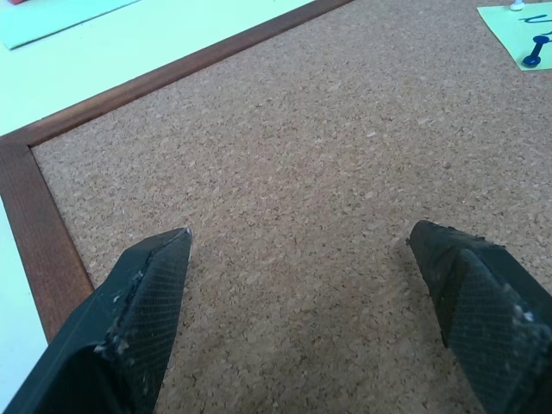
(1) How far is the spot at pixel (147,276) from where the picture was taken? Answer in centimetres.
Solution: The spot at pixel (147,276) sits about 7.4 centimeters away.
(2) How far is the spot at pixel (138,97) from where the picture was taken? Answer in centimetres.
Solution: The spot at pixel (138,97) sits about 19.4 centimeters away.
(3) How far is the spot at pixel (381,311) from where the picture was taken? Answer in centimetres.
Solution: The spot at pixel (381,311) sits about 10.5 centimeters away.
